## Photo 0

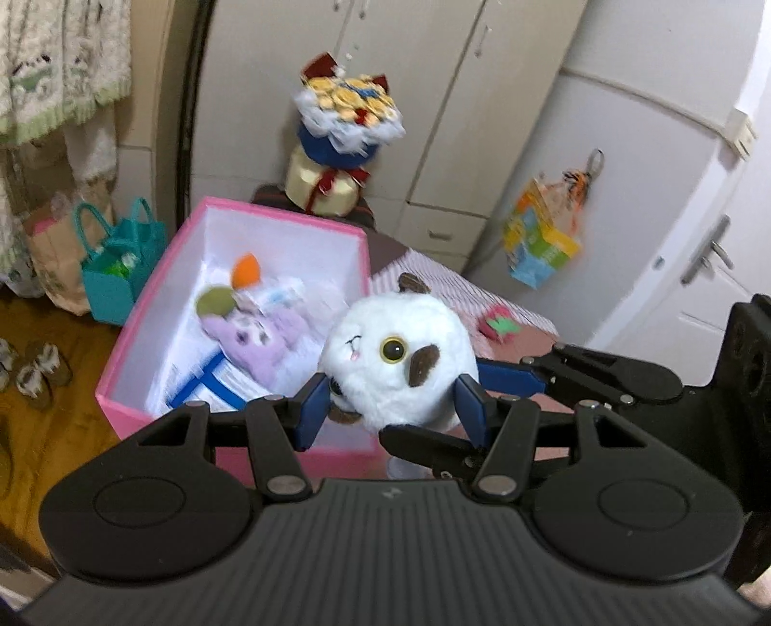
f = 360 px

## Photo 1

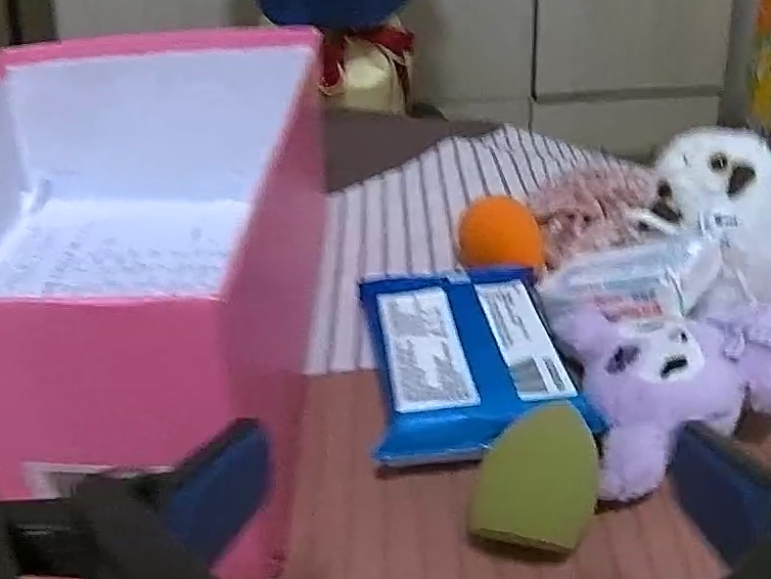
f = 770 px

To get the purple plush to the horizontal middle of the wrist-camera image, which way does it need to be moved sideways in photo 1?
Left
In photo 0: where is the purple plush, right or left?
Left
